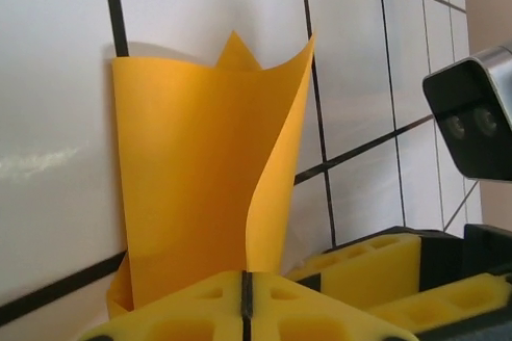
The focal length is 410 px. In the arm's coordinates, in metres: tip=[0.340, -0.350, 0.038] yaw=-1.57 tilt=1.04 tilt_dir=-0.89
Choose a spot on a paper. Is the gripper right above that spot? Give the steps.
Paper: pixel (209, 134)
Going straight down, the gripper lands at: (182, 279)
Offset right in the picture: about 0.009 m
Offset up in the picture: about 0.039 m
Picture right, in the arm's axes = (cos(yaw), sin(yaw)) = (cos(-1.57), sin(-1.57)) = (0.001, -1.000)
Picture up, in the arm's axes = (-sin(yaw), cos(yaw)) = (1.000, 0.001)
Move = offset right * picture right + offset up * picture up = 0.009 * (0.001, -1.000) + 0.039 * (1.000, 0.001) = (0.039, -0.009) m
Target = tip + move = (0.340, -0.350) + (0.039, -0.009) = (0.379, -0.359) m
Distance to move = sqrt(0.039^2 + (-0.009)^2) = 0.040 m
Lined up (within 0.02 m)? 0.040 >= 0.02, so no
